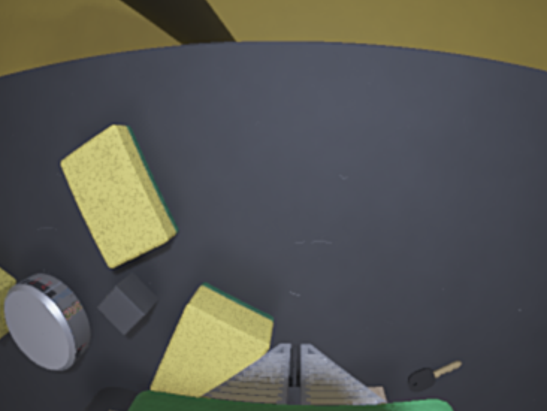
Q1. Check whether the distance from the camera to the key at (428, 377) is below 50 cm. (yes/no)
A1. Yes

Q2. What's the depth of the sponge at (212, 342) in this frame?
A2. 21.6 cm

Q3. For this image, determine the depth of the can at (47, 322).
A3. 23.6 cm

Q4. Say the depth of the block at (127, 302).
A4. 22.9 cm

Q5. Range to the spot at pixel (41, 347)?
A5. 24.3 cm

